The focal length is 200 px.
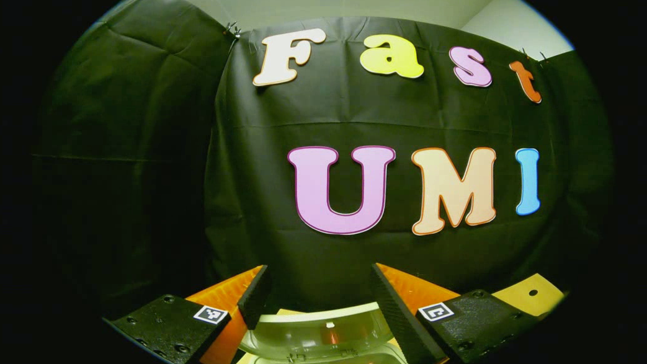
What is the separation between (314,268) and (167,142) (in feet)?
2.11

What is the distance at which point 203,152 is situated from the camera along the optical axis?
1.893 feet

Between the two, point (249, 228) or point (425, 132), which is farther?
point (249, 228)

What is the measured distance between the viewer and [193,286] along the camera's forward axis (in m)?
0.48

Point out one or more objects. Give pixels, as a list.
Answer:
- lid [320,334]

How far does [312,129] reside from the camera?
0.56 m

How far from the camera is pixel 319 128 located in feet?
1.84

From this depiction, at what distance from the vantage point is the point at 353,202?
57.0 cm

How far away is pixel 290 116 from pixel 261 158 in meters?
0.18

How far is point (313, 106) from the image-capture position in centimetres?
55.8

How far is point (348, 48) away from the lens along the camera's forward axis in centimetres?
53.5

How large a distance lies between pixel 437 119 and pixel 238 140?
0.66m

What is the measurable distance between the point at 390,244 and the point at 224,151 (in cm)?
65.9

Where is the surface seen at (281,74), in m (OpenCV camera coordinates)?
(-0.142, -0.418, 0.566)

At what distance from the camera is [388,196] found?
1.797 ft

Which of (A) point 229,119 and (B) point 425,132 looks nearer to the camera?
(B) point 425,132

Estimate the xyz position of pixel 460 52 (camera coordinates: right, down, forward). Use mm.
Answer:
(549, -565, 454)
